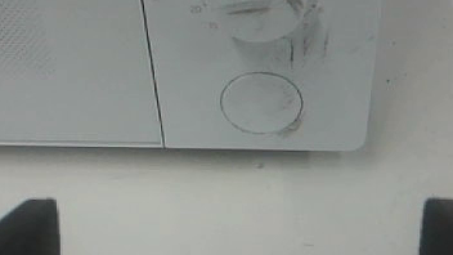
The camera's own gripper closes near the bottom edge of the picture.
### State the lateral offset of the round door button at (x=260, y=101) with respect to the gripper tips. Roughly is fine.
12 mm right.

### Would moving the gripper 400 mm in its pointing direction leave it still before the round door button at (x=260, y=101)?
Nope.

